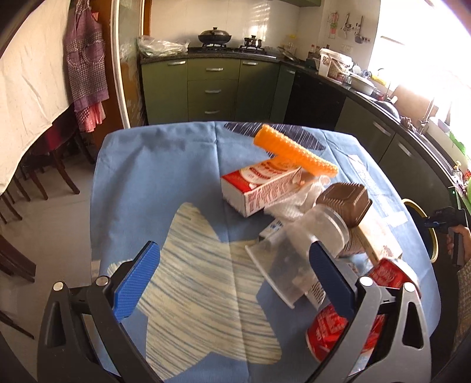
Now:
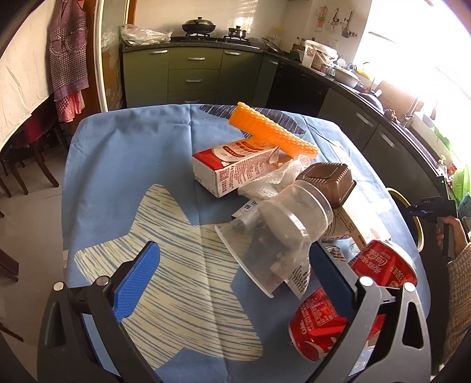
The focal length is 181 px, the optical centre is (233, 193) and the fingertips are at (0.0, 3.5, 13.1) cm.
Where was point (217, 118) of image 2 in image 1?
[242, 137]
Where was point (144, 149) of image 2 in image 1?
[173, 167]
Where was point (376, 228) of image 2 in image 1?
[388, 244]
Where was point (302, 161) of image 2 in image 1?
[323, 181]
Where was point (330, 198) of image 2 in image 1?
[348, 218]
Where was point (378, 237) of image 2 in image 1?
[390, 254]
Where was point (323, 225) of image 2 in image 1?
[340, 245]
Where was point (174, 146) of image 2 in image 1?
[201, 165]
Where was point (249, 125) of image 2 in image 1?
[274, 146]
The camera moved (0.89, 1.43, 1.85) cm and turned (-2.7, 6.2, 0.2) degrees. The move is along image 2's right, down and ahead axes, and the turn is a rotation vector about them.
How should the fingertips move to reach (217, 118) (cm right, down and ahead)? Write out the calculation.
In image 1: (242, 137)
Lens distortion: small
Corrected for the turn = (242, 137) rotated by (2.7, -6.2, -0.2) degrees = (222, 127)
Parallax in y = 127 - 118 = 9 px, too small to triangulate
Estimated depth ~ 33.0 cm
Right of the camera ~ -3.1 cm
Down from the camera ~ -14.4 cm
Offset = (right, down, depth) - fingertips = (-3.1, -14.4, 33.0) - (0.0, 3.5, 13.1) = (-3.1, -17.9, 19.9) cm
Between the fingers? no
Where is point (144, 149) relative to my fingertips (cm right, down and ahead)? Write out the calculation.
In image 1: (173, 167)
Lens distortion: too large to triangulate
Estimated depth ~ 25.9 cm
Right of the camera ~ -14.2 cm
Down from the camera ~ -7.0 cm
Offset = (right, down, depth) - fingertips = (-14.2, -7.0, 25.9) - (0.0, 3.5, 13.1) = (-14.2, -10.5, 12.8) cm
Between the fingers? no
